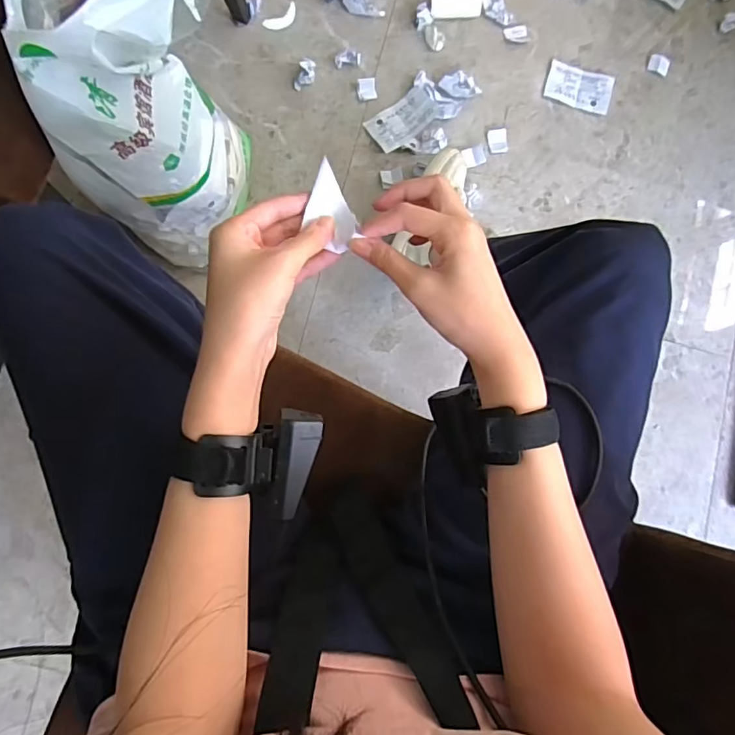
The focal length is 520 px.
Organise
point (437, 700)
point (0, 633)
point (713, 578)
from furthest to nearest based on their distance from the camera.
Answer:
point (0, 633) > point (713, 578) > point (437, 700)

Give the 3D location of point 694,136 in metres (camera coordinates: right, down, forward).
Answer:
(0.645, -0.457, 1.037)

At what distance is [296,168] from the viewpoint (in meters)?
0.940

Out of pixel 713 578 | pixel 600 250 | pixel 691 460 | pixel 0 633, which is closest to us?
pixel 713 578

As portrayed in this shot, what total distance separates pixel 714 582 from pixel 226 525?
32.7 cm

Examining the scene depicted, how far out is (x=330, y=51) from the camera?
97.6cm

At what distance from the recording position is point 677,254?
1.017 metres

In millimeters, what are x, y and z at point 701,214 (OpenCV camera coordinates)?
(647, -296, 1020)

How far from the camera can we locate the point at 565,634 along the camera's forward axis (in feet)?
0.981

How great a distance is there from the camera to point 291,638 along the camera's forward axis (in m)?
0.328

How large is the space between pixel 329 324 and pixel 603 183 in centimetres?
59.8

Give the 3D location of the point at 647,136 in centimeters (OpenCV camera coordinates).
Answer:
(54.4, -45.0, 101.9)

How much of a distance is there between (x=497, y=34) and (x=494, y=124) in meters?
0.183

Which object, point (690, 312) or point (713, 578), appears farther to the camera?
point (690, 312)

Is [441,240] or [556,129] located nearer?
[441,240]

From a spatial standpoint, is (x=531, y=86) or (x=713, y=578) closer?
(x=713, y=578)

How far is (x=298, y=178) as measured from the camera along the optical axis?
0.939 meters

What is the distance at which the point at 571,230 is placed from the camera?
533 mm

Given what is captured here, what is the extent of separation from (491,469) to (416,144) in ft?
2.568

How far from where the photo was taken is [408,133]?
95.2cm

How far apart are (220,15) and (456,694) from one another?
1.126 meters

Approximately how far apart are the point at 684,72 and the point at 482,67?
1.345 feet

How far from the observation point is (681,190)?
1.023m
